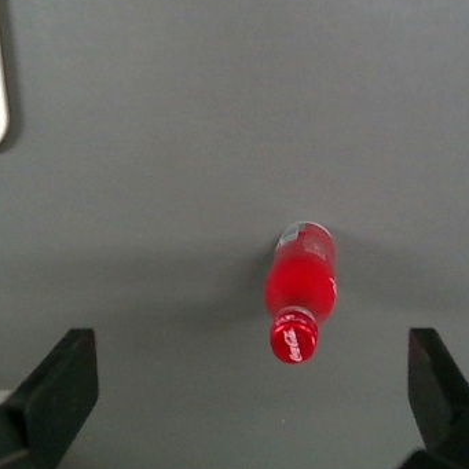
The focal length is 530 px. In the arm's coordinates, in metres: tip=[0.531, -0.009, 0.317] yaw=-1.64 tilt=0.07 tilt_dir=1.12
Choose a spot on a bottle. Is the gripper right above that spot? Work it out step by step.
Bottle: pixel (299, 286)
Spot straight below the gripper: (296, 179)
Error right in the picture ≈ 0.007 m
Error up in the picture ≈ -0.056 m
Picture right, in the arm's axes = (cos(yaw), sin(yaw)) = (cos(-1.64), sin(-1.64)) = (-0.069, -0.998)
Picture up, in the arm's axes = (-sin(yaw), cos(yaw)) = (0.998, -0.069)
Move = error right × picture right + error up × picture up = 0.007 × (-0.069, -0.998) + (-0.056) × (0.998, -0.069) = (-0.056, -0.003) m
New position = tip + move = (0.531, -0.009) + (-0.056, -0.003) = (0.475, -0.012) m
Length of the move = √((-0.056)² + (-0.003)²) = 0.056 m
Lined up (within 0.02 m)? 0.056 ≥ 0.02, so no
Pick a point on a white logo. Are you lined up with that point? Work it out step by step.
White logo: pixel (290, 337)
Spot straight below the gripper: (296, 179)
Error right in the picture ≈ 0.003 m
Error up in the picture ≈ -0.071 m
Picture right, in the arm's axes = (cos(yaw), sin(yaw)) = (cos(-1.64), sin(-1.64)) = (-0.069, -0.998)
Picture up, in the arm's axes = (-sin(yaw), cos(yaw)) = (0.998, -0.069)
Move = error right × picture right + error up × picture up = 0.003 × (-0.069, -0.998) + (-0.071) × (0.998, -0.069) = (-0.071, 0.002) m
New position = tip + move = (0.531, -0.009) + (-0.071, 0.002) = (0.460, -0.007) m
Length of the move = √((-0.071)² + 0.002²) = 0.071 m
Lined up (within 0.02 m)? 0.071 ≥ 0.02, so no
